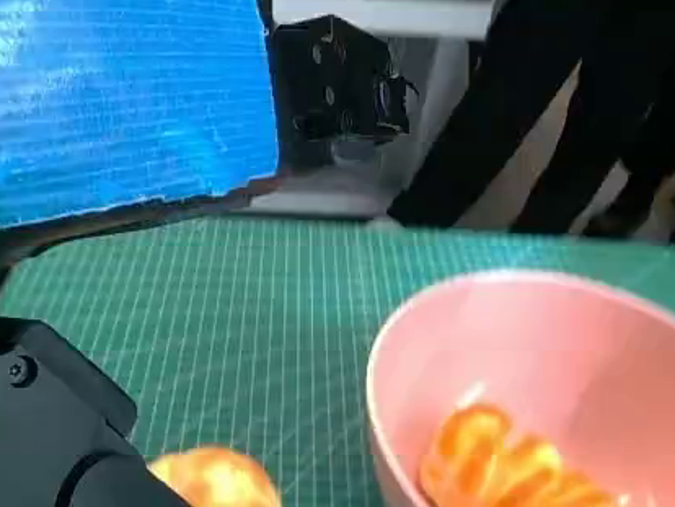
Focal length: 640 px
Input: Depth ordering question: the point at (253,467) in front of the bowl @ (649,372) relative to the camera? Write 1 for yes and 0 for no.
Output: 1
